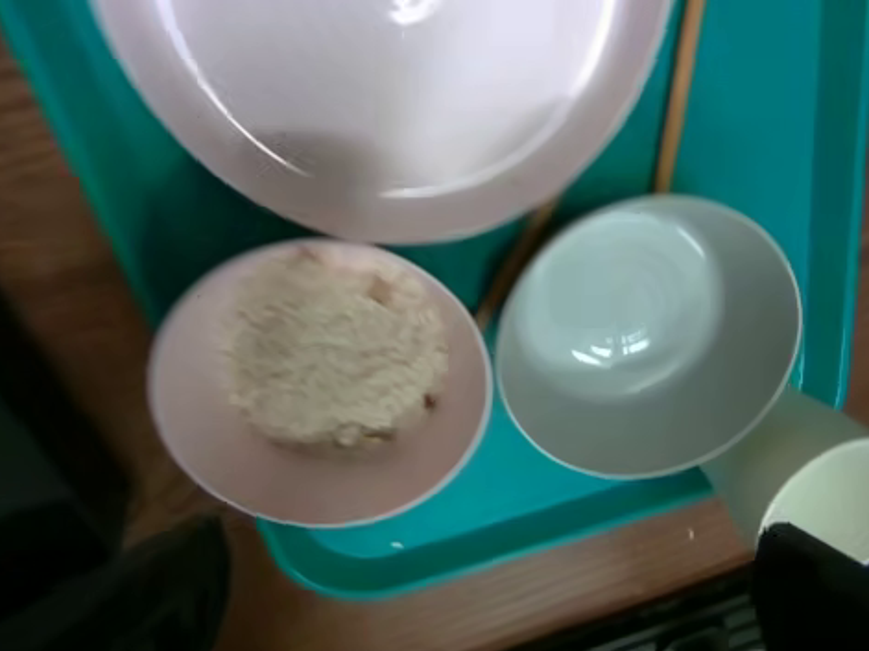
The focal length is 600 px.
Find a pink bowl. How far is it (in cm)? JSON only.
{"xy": [290, 487], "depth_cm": 25.1}
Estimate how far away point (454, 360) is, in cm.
25.4
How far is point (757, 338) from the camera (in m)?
0.252
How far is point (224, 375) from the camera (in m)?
0.241
